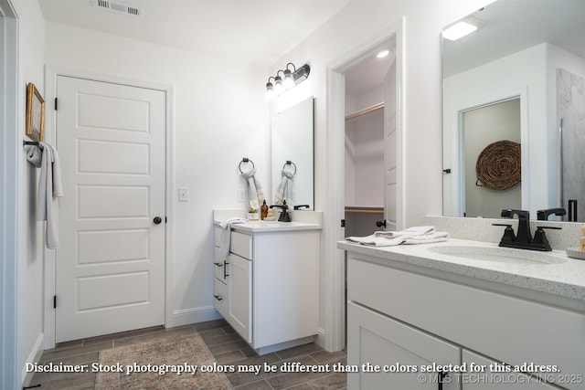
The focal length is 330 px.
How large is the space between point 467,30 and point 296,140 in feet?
5.00

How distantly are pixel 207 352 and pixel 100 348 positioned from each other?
0.81 m

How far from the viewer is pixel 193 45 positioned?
9.33ft

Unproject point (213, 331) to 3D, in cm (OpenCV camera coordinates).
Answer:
(-66, 114, 271)

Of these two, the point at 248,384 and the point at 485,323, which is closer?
the point at 485,323

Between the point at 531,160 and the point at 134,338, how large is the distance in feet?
9.30

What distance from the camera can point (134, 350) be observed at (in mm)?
2338

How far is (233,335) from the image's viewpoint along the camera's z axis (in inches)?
103

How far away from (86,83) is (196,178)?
113cm

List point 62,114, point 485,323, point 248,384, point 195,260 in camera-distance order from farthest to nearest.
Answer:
point 195,260
point 62,114
point 248,384
point 485,323

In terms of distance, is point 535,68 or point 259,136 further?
point 259,136

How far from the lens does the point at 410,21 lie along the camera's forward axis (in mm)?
1758

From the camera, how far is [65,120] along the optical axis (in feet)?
8.18

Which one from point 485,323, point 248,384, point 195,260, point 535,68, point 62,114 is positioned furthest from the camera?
point 195,260

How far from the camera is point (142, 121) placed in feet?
9.07

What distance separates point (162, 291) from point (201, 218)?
27.7 inches

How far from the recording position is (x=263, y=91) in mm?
3264

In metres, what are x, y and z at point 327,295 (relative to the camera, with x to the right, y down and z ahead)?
(0.25, 0.72, 2.34)

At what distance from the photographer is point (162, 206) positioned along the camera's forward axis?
2.80 meters

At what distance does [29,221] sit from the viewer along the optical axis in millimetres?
1973

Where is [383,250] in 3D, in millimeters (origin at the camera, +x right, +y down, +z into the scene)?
(334, 205, 1193)

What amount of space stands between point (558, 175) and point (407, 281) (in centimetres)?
71

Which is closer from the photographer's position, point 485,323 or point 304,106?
point 485,323
